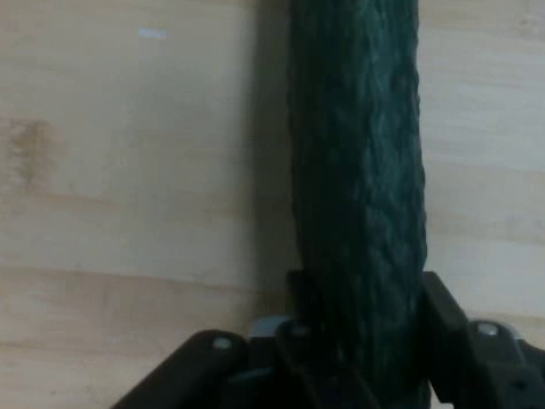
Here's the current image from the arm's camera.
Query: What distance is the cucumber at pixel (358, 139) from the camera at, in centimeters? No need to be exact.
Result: Approximately 16 centimeters.
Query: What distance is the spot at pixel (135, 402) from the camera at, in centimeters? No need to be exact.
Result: Approximately 11 centimeters.
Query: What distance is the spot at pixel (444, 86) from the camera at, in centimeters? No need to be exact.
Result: Approximately 24 centimeters.
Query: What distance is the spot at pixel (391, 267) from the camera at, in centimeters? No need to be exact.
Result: Approximately 16 centimeters.
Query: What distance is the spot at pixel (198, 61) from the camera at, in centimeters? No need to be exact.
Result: Approximately 23 centimeters.
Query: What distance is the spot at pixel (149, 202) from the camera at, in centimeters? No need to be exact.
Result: Approximately 22 centimeters.
